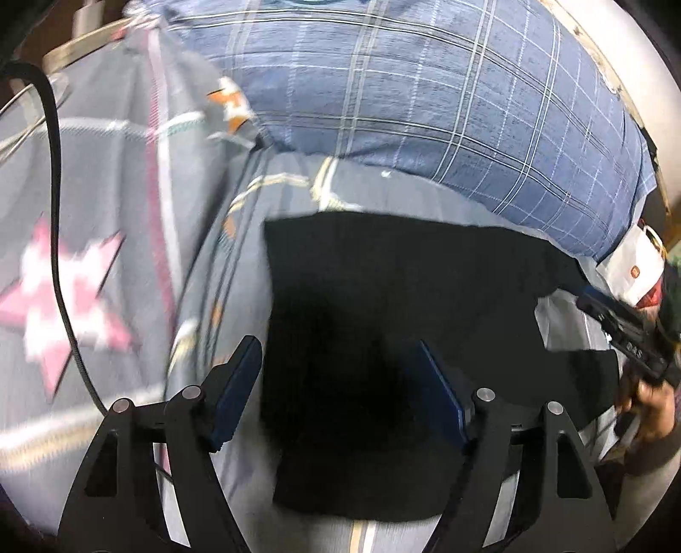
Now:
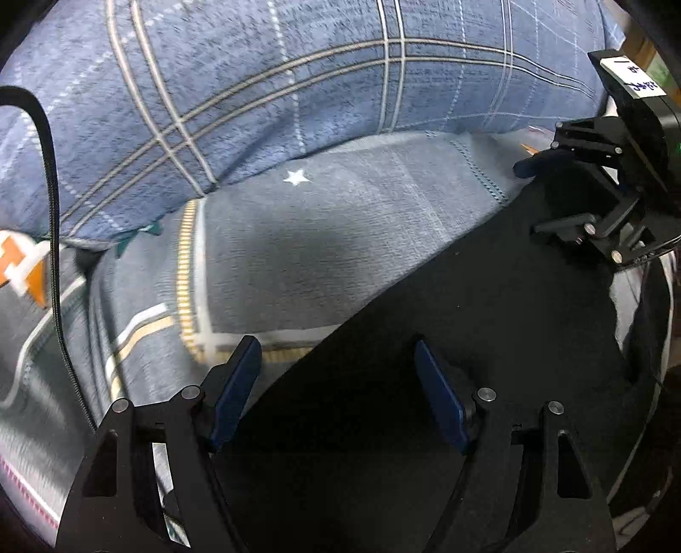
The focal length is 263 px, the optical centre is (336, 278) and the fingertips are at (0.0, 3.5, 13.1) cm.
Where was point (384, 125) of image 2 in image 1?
[437, 176]
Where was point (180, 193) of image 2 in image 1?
[327, 148]
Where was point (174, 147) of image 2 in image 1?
[345, 126]
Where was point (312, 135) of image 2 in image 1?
[401, 160]
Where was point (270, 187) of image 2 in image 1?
[371, 171]
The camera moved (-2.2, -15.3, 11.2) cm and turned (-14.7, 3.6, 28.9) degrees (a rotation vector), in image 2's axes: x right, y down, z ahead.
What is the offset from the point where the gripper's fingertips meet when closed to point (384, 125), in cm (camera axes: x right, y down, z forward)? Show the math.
In image 1: (437, 176)
Lens distortion: too large to triangulate
Depth ≈ 17.6 cm
Right of the camera ≈ 3.7 cm
Down from the camera ≈ -11.8 cm
From the fingertips = (right, down, depth) − fingertips = (3.7, -11.8, 17.6) − (0.0, 3.5, 13.1) = (3.7, -15.3, 4.5) cm
Between the fingers? no
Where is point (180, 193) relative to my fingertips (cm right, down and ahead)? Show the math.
In image 1: (327, 148)
Lens distortion: too large to triangulate
Depth ≈ 14.5 cm
Right of the camera ≈ -10.3 cm
Down from the camera ≈ -5.6 cm
From the fingertips = (right, down, depth) − fingertips = (-10.3, -5.6, 14.5) − (0.0, 3.5, 13.1) = (-10.3, -9.1, 1.4) cm
Between the fingers? no
